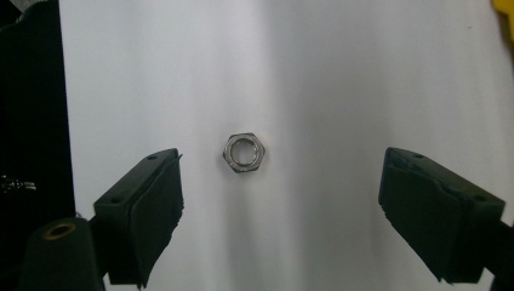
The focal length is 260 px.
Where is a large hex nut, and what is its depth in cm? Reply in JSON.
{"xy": [241, 166], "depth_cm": 14.7}
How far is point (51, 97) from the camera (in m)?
0.217
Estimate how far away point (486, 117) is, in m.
0.164
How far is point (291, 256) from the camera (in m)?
0.155
